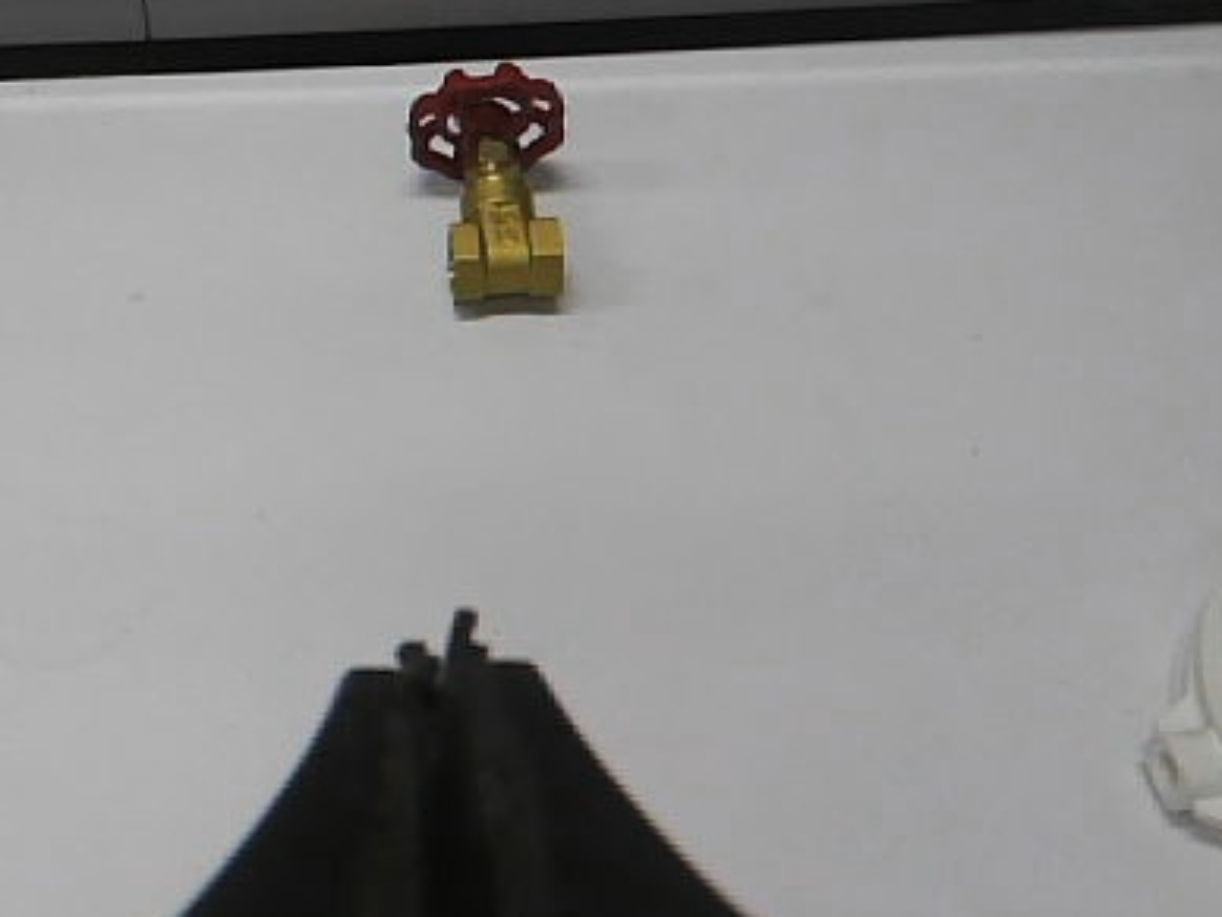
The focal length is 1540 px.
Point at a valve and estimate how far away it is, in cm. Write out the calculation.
Location: (486, 127)
Edge pixels: (485, 77), (490, 298)
Apparent span = √((490 - 485)² + (298 - 77)²) = 221 px
Actual span ≈ 7.1 cm
Distance = focal length · actual span / apparent span = 1540 · 7.1 / 221 = 49.5 cm
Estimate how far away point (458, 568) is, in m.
0.412
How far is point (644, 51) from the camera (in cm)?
56.7
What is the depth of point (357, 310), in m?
0.477
